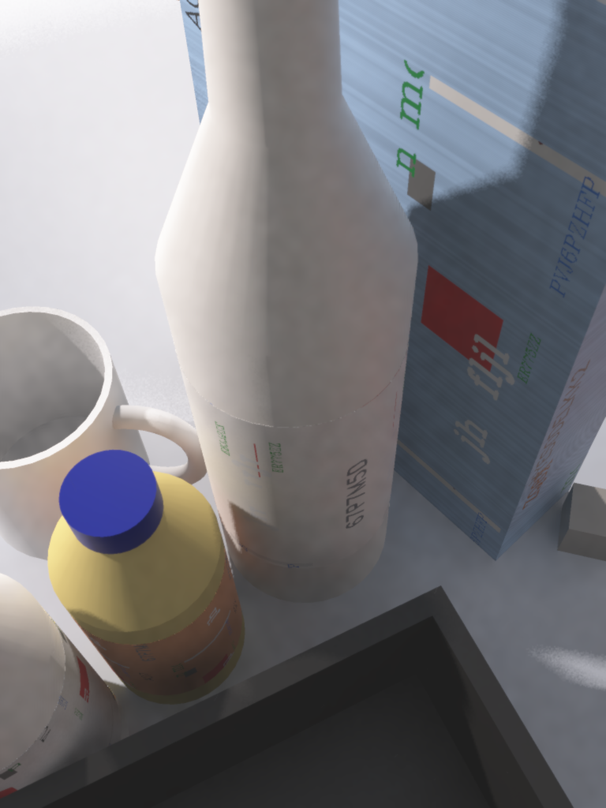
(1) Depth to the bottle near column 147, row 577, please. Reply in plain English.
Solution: The distance from the camera to the bottle near column 147, row 577 is 0.274 meters.
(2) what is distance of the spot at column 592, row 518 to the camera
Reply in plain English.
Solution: The range from the camera to the spot at column 592, row 518 is 0.375 meters.
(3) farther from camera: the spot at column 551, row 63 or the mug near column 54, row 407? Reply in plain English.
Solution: For the spot at column 551, row 63 versus the mug near column 54, row 407, the deeper object is the mug near column 54, row 407.
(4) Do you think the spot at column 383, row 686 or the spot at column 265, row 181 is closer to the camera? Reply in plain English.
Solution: For the spot at column 383, row 686 versus the spot at column 265, row 181, closer to the camera is the spot at column 265, row 181.
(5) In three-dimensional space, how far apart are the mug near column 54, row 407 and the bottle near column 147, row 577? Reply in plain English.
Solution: Straight-line distance, the mug near column 54, row 407 to the bottle near column 147, row 577: 0.178 meters.
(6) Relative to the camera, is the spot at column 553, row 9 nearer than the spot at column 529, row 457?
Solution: Yep
